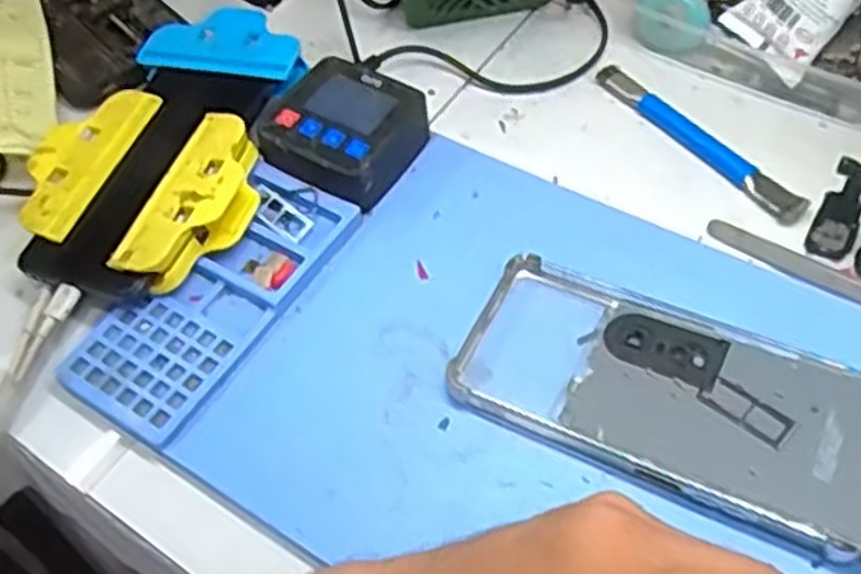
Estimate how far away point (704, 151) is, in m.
0.483
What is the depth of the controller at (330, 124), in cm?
48.2
